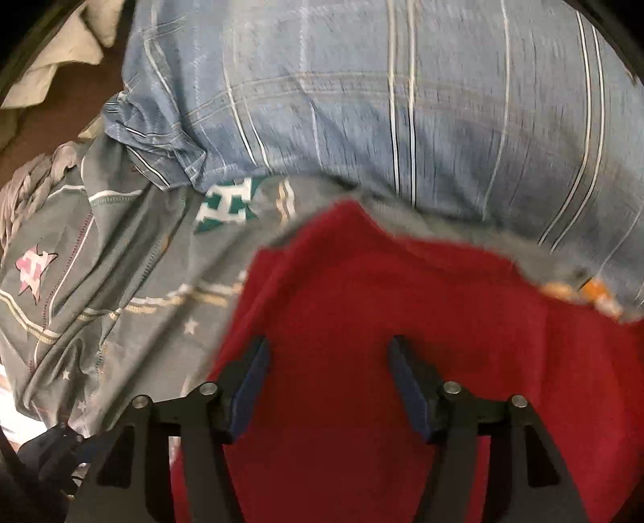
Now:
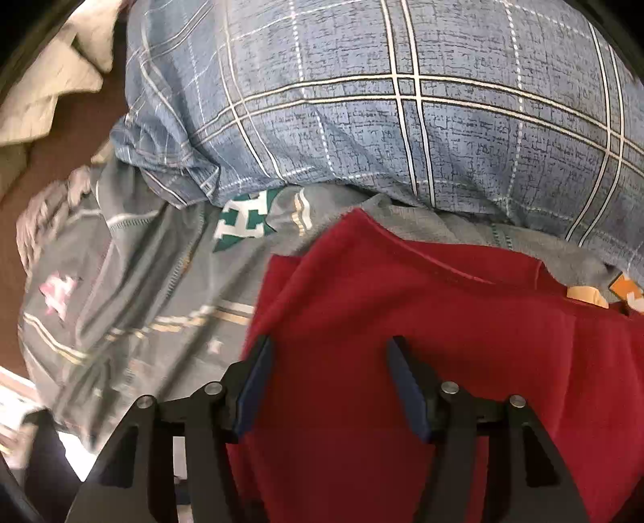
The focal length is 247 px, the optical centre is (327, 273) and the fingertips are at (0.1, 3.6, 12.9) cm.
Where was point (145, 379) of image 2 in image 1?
[116, 361]
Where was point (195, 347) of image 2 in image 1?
[170, 327]
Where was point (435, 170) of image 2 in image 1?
[418, 169]
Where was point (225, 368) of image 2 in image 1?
[203, 352]
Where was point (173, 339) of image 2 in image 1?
[148, 320]
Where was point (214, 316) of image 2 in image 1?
[192, 296]
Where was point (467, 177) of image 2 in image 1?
[449, 178]
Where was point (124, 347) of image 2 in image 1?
[97, 328]
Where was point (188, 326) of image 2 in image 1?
[164, 306]
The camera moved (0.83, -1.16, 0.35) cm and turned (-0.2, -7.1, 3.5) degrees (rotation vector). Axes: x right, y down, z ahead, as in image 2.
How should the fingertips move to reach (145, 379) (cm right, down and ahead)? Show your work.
In image 1: (116, 361)
Lens distortion: too large to triangulate
Estimated depth ≈ 19.6 cm
Right of the camera ≈ -19.8 cm
Down from the camera ≈ 11.5 cm
Offset = (right, down, depth) - fingertips = (-19.8, 11.5, 19.6) - (0.1, 3.6, 12.9) = (-19.9, 7.9, 6.7) cm
Between the fingers? no
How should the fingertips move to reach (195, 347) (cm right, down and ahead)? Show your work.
In image 1: (170, 327)
Lens distortion: too large to triangulate
Estimated depth ≈ 18.2 cm
Right of the camera ≈ -11.2 cm
Down from the camera ≈ 6.3 cm
Offset = (right, down, depth) - fingertips = (-11.2, 6.3, 18.2) - (0.1, 3.6, 12.9) = (-11.3, 2.7, 5.3) cm
Between the fingers? no
